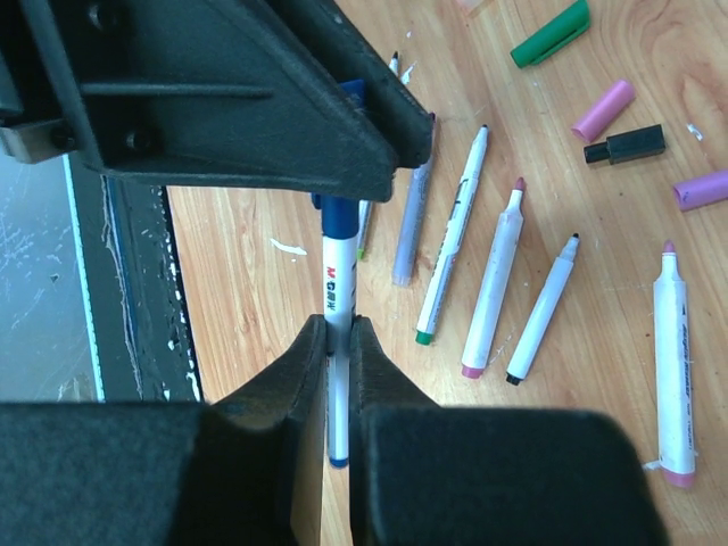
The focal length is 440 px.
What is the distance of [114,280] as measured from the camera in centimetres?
40.6

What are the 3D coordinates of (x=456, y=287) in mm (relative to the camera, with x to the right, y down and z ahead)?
(56, 10, 259)

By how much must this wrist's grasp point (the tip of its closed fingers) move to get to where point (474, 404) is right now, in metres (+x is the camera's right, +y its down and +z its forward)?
(0.071, 0.057, 0.102)

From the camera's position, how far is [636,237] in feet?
0.714

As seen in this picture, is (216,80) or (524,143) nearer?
(216,80)

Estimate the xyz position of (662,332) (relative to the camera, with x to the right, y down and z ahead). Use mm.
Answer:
(141, 29, 204)

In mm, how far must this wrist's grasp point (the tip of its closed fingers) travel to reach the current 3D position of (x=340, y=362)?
15

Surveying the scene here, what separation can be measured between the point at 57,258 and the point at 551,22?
0.482 m

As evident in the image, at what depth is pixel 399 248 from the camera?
0.873 ft

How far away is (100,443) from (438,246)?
24.3 cm

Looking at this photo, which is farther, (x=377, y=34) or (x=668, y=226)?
(x=377, y=34)

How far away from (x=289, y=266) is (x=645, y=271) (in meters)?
0.216

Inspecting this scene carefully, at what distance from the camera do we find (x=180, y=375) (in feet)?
1.191

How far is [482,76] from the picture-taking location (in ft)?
0.844

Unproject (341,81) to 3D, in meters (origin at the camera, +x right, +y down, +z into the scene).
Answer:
(-0.005, -0.049, 0.114)

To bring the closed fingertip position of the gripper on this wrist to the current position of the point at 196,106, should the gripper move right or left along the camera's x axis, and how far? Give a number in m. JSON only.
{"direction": "left", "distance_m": 0.036}

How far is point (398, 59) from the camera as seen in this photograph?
283 millimetres

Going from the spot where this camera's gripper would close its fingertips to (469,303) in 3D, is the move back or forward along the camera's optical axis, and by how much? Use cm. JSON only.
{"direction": "forward", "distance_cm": 10.6}

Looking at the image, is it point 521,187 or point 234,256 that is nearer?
point 521,187

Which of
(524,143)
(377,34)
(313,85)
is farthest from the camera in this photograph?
(377,34)

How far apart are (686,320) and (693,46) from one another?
0.131 meters

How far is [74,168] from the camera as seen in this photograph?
0.444m

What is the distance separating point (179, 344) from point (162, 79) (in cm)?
29.5

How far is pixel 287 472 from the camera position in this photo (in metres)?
0.054

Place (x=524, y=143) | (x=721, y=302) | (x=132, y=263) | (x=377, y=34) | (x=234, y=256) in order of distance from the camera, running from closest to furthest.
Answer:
(x=721, y=302) → (x=524, y=143) → (x=377, y=34) → (x=234, y=256) → (x=132, y=263)

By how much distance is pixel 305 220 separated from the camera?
0.311 metres
